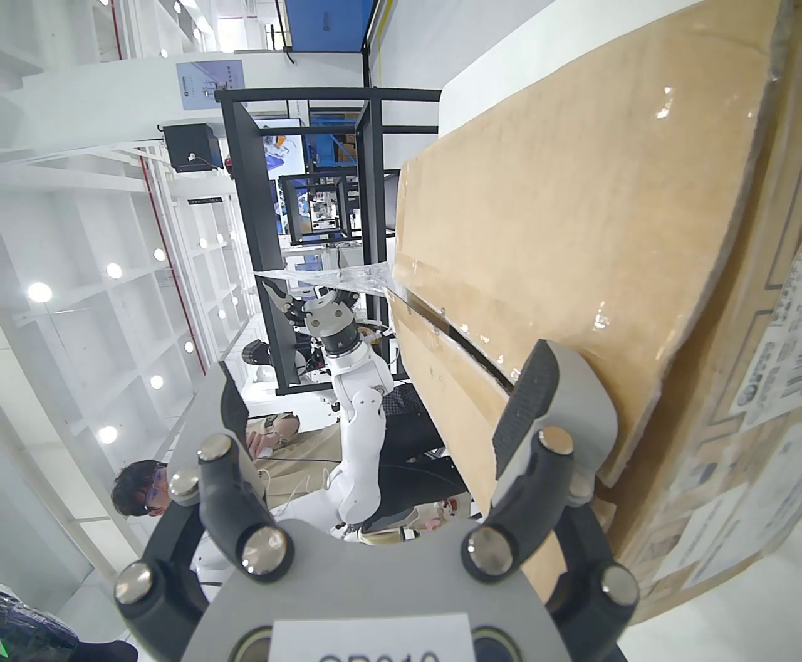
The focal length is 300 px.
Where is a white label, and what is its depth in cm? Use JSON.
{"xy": [421, 637], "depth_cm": 4.6}
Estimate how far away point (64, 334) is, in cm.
313.2
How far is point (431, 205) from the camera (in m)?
0.227
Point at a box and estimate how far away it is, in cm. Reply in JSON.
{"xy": [650, 249], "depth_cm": 7.4}
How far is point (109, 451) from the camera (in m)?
3.514
